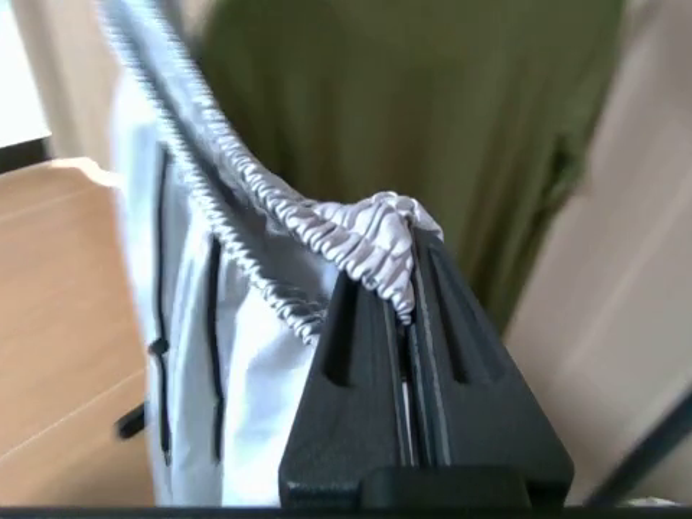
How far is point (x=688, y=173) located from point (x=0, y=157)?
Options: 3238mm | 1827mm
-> 1827mm
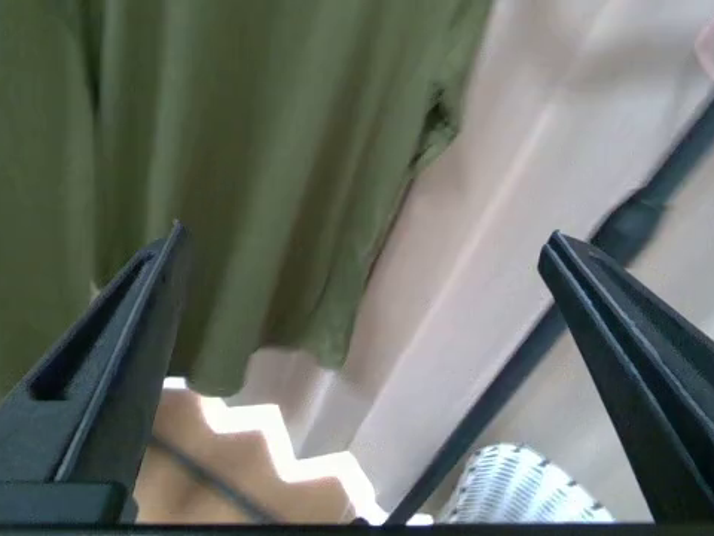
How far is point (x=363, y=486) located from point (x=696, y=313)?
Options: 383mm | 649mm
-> 649mm
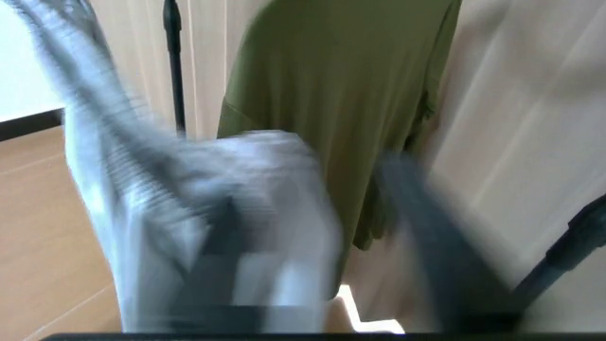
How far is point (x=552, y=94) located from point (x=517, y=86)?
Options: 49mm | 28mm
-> 49mm
